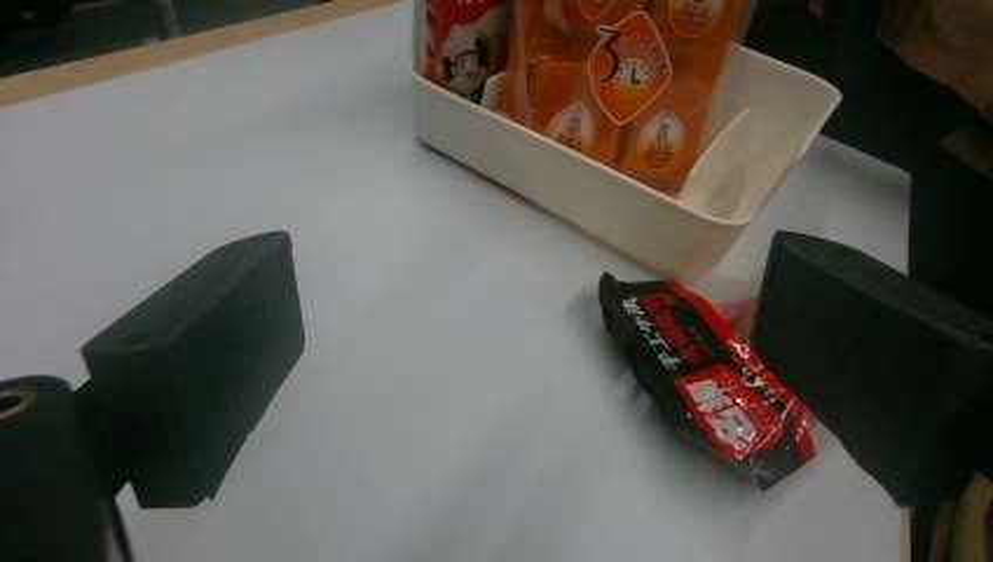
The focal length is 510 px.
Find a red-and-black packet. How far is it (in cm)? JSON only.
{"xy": [703, 380], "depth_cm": 23.3}
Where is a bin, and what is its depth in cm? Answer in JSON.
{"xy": [610, 195], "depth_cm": 27.3}
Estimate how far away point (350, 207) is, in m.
0.292
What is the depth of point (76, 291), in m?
0.222
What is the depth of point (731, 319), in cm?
26.4
